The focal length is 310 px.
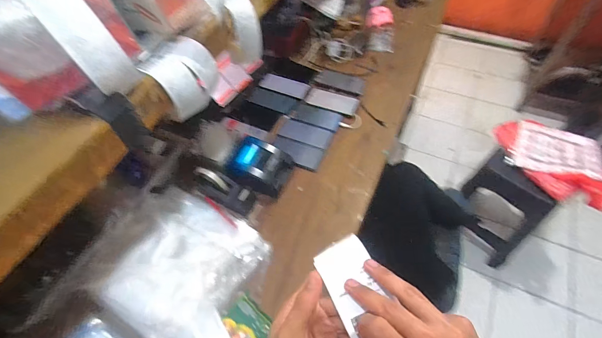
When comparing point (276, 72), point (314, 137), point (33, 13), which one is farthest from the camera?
point (276, 72)

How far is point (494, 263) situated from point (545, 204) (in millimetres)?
437

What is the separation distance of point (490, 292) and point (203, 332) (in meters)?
1.273

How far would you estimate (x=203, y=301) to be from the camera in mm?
615

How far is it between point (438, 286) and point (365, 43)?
93.2 centimetres

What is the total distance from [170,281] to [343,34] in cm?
100.7

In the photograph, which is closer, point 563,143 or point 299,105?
point 299,105

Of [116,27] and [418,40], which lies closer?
[116,27]

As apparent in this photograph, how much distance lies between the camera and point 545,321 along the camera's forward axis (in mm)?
1251

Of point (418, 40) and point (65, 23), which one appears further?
point (418, 40)

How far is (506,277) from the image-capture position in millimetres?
1385

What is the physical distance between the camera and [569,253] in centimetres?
143.4

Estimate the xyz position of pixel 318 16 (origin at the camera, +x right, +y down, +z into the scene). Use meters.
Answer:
(0.065, -0.570, 1.139)

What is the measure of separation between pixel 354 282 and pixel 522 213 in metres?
1.220

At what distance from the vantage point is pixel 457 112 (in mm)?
1995

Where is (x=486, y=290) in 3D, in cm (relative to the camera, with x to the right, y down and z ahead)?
(81.3, 53.3, 133.0)

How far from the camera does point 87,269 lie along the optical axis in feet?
2.128

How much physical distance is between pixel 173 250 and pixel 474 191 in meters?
1.266

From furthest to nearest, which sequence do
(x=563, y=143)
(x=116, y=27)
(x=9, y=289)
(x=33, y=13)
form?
1. (x=563, y=143)
2. (x=9, y=289)
3. (x=116, y=27)
4. (x=33, y=13)

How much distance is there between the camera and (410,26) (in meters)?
1.303

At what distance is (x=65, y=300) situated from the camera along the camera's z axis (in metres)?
0.622

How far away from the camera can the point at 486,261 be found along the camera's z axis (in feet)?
4.691

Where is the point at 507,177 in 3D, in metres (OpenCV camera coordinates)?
(0.808, 0.032, 1.186)
